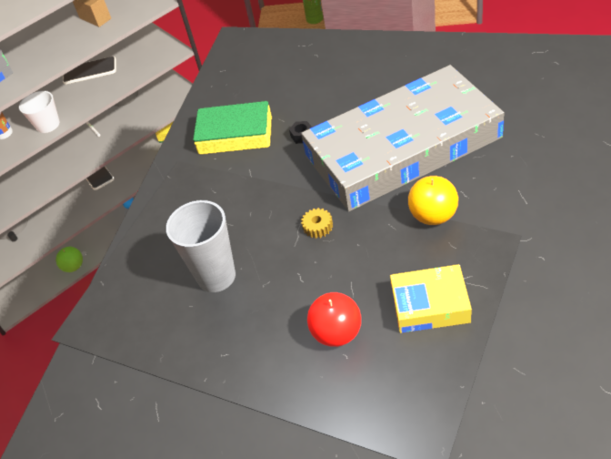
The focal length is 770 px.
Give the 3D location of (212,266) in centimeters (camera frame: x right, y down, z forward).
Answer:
(-11.8, 4.7, 97.5)

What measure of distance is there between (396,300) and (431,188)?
0.540 ft

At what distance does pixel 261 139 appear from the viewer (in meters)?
1.182

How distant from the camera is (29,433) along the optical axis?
3.045 ft

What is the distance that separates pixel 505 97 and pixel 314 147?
1.048ft

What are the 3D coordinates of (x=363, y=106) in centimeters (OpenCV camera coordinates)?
(8.6, -18.4, 114.7)

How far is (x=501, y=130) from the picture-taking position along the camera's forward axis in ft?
3.670

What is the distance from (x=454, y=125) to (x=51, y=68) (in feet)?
3.811

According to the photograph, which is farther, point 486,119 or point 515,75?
point 515,75

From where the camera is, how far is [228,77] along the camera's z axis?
4.347ft

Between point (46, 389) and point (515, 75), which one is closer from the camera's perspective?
point (46, 389)

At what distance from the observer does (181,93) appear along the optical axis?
7.318ft

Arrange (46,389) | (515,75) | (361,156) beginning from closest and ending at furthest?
(46,389), (361,156), (515,75)

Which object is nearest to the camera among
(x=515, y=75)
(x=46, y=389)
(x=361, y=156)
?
(x=46, y=389)

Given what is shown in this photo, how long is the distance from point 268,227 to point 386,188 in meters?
0.175

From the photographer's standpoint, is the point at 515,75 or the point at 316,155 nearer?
the point at 316,155

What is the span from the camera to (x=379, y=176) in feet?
3.480

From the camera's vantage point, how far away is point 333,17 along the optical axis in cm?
218.6

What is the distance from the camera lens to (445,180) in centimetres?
101.7

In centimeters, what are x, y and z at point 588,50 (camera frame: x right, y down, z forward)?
(45.2, -28.5, 123.1)

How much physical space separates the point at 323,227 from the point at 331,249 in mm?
34

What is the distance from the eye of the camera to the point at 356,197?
3.503ft

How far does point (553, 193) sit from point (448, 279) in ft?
0.729
